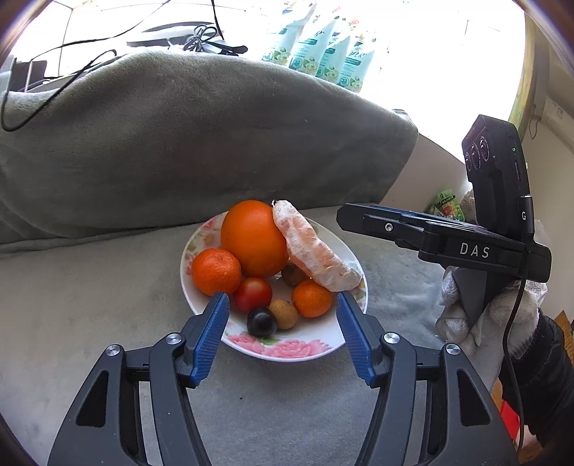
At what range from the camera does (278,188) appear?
29.5 cm

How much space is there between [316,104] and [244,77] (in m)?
0.09

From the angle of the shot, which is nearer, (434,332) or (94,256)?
(94,256)

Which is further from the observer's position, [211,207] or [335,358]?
[211,207]

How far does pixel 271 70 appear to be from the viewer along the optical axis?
0.18 meters

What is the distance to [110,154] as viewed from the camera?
0.459ft

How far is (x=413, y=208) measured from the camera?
0.59 metres

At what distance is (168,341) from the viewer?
7.3 cm

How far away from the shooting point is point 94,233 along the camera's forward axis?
18.7 cm

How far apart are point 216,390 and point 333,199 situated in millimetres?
326

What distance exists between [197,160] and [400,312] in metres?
0.29

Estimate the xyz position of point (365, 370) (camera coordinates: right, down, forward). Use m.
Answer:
(0.030, 0.048, 0.066)

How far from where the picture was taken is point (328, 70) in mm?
362

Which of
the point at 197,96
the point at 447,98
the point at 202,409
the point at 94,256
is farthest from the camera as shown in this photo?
the point at 447,98

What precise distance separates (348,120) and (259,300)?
0.25 metres

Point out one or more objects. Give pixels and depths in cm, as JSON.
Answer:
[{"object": "peeled pomelo segment", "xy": [312, 247], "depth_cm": 17.3}, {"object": "small dark fruit", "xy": [261, 321], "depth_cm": 15.6}, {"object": "backrest", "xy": [179, 143], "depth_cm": 17.5}, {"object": "flowered plate", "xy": [287, 350], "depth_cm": 14.8}]

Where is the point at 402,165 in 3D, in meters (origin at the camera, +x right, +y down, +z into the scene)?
(0.236, -0.145, 0.373)

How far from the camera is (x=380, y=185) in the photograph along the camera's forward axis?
0.39 m
